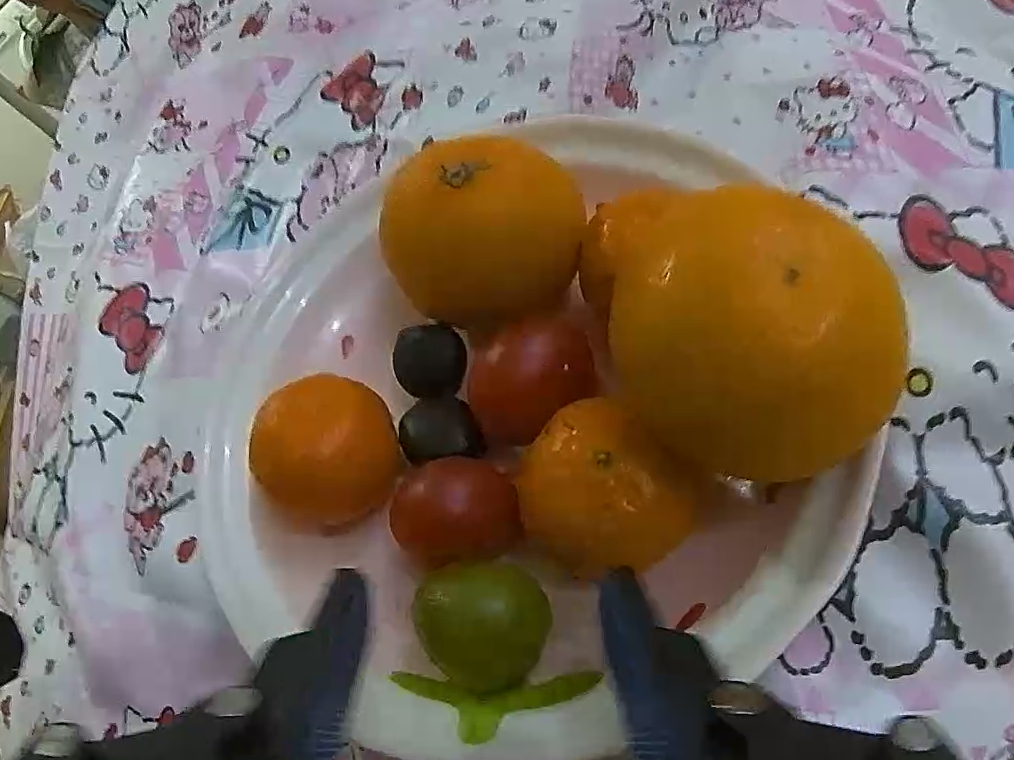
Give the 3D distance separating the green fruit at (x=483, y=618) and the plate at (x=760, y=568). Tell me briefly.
Somewhere around 62 mm.
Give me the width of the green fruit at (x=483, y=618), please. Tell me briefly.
Looks like 31 mm.
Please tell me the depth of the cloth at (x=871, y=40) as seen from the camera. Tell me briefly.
Around 166 mm.
